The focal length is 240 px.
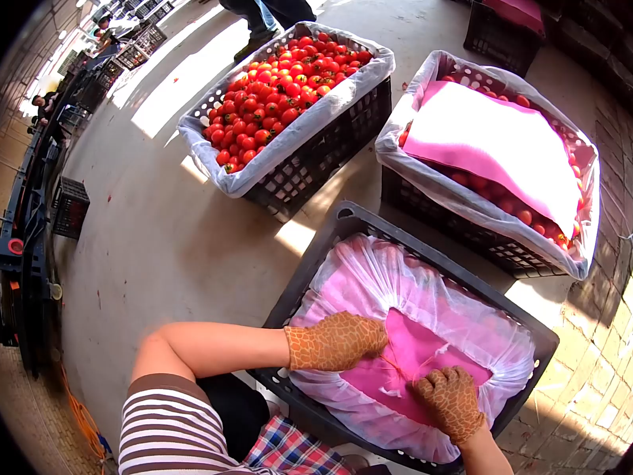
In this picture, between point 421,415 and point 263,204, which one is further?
point 263,204

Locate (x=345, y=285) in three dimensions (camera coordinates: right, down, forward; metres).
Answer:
(0.044, 0.074, 0.368)

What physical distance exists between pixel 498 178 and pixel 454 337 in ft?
0.834

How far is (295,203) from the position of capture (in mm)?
680

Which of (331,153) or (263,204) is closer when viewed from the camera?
(263,204)

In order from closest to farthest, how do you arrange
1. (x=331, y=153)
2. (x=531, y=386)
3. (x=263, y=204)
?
(x=531, y=386) < (x=263, y=204) < (x=331, y=153)

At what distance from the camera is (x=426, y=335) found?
0.306 m

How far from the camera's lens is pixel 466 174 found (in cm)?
33.0

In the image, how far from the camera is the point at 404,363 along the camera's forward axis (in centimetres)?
30.2

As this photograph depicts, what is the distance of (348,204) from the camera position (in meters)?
0.370

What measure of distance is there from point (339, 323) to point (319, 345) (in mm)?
39

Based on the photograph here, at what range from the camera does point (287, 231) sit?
0.690 m

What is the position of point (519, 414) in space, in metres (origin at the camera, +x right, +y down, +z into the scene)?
(0.625, 0.555, 0.395)

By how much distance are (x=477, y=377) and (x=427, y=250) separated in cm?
21.5

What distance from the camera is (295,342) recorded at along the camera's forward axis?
0.259 meters

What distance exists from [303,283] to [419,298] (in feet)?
0.592

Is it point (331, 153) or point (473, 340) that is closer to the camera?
point (473, 340)

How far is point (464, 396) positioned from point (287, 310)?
30.2 centimetres

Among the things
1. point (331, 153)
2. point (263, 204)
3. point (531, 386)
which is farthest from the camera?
point (331, 153)

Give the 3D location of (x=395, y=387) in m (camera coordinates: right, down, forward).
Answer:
(0.111, 0.217, 0.290)

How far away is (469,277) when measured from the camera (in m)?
0.306

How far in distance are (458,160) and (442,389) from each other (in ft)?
1.099

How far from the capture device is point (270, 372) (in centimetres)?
38.2
